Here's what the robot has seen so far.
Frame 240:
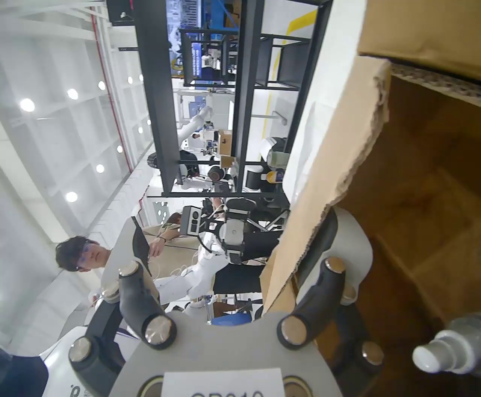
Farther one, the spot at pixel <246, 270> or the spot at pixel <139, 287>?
spot at pixel <246, 270>

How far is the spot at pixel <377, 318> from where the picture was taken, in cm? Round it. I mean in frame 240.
21

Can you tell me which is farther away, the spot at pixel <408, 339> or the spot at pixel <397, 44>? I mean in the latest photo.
spot at pixel <408, 339>

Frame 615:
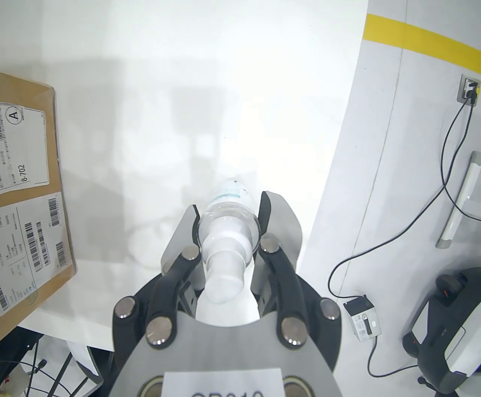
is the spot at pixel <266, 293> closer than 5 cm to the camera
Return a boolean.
false

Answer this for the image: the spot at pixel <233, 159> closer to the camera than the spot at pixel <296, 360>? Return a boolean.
false

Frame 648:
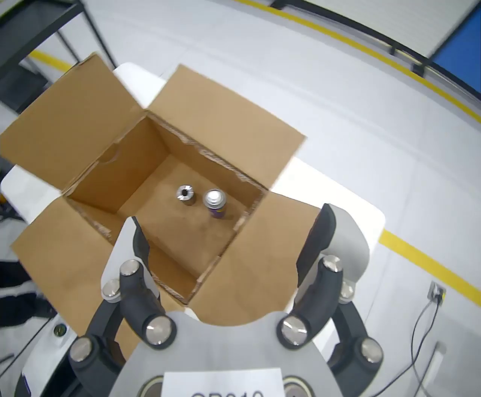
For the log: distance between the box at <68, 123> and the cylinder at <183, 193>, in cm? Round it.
25

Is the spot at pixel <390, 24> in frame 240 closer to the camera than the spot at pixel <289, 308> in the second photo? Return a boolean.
false

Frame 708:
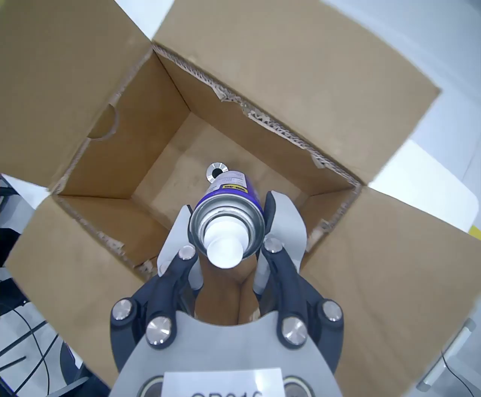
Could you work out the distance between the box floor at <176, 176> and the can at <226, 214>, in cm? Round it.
29

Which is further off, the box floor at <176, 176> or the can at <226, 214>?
box floor

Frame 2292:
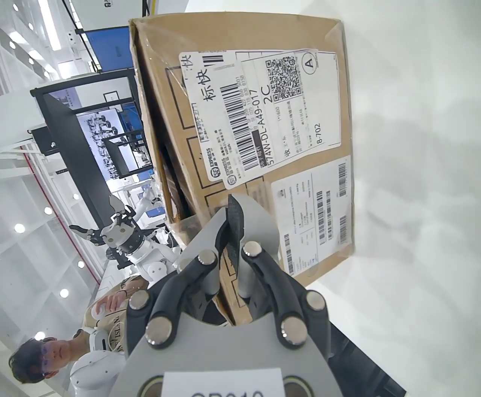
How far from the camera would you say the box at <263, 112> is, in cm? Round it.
13

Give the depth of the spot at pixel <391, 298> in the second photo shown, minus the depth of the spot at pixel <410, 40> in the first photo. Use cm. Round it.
84

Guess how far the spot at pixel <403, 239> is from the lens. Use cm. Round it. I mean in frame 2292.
16

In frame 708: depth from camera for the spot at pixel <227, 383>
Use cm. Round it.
5

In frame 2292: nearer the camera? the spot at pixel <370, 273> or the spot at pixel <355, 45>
spot at pixel <355, 45>

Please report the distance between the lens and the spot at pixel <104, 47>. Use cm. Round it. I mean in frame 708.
19

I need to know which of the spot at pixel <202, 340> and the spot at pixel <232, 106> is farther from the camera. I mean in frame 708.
spot at pixel <232, 106>

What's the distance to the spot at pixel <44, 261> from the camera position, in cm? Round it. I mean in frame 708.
21

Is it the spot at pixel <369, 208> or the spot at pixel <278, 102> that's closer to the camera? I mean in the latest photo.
spot at pixel <278, 102>

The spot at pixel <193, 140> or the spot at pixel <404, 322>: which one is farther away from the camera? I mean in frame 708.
spot at pixel <193, 140>

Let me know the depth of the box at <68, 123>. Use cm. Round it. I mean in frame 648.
30

